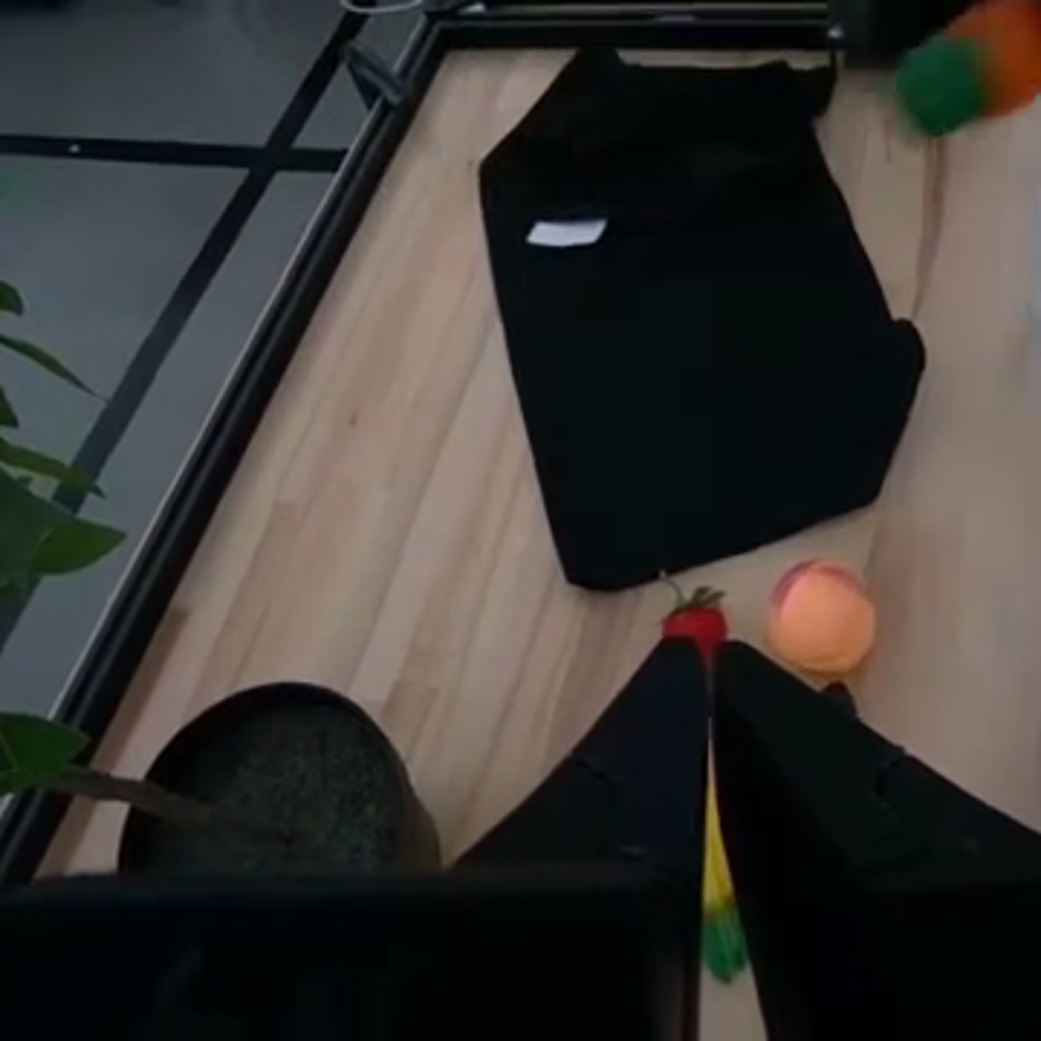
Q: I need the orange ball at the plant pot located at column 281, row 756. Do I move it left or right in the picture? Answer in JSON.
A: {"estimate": "left"}
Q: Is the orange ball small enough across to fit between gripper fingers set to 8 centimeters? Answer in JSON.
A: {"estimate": true}
